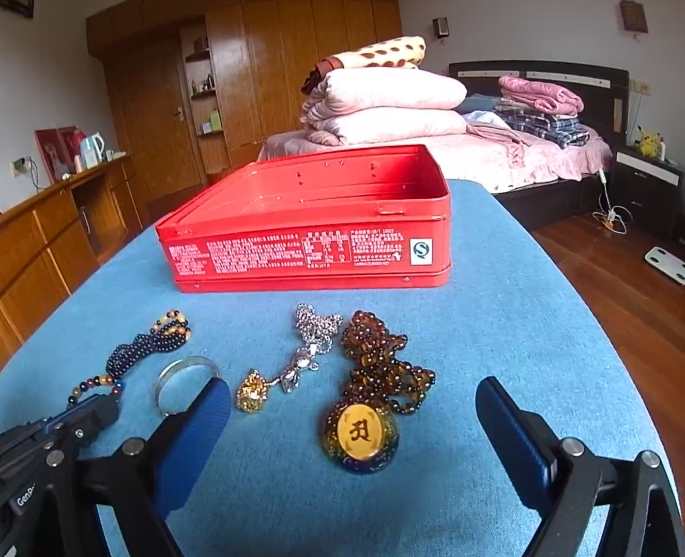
Of the pendant at 361,436 and the tin at 312,237, the more remote from the camera is the tin.
The camera sees the spot at 444,482 at a depth of 10.8 centimetres.
The picture puts the table at 534,330 at a depth of 17.3 centimetres.
